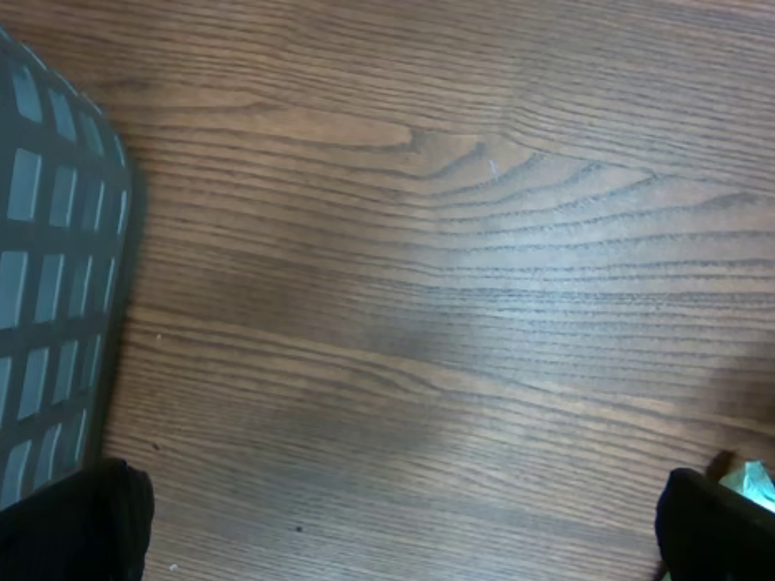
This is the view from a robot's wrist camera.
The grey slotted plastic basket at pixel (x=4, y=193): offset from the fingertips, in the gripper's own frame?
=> 12.1 centimeters left, 2.9 centimeters up and 9.2 centimeters forward
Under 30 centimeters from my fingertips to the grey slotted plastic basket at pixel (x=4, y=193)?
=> yes
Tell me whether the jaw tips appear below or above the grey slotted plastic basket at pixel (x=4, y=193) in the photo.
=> below
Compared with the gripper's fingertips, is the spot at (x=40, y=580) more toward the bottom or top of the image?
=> bottom
